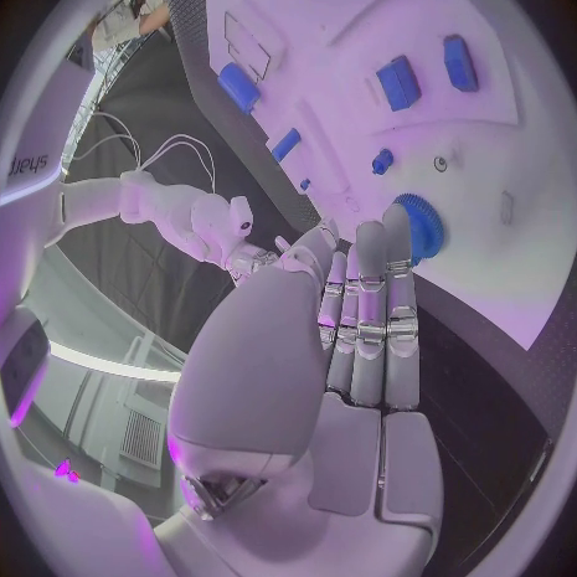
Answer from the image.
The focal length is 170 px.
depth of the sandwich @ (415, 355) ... Not in view.
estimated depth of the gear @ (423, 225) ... 0.117 meters.
